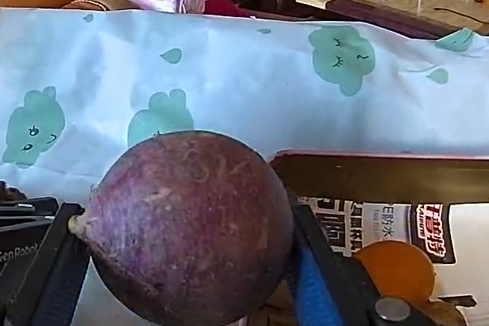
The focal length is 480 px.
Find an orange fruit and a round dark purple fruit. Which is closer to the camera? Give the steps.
Orange fruit: at (401, 270), depth ~ 16.4 cm
Round dark purple fruit: at (186, 224), depth ~ 9.3 cm
Compare the depths: 9.3 < 16.4
Closer to the camera: round dark purple fruit
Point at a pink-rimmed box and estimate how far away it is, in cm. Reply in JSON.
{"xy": [320, 180], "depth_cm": 22.3}
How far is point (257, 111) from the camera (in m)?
0.29
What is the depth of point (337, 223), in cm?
22.3
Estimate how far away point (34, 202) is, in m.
0.23
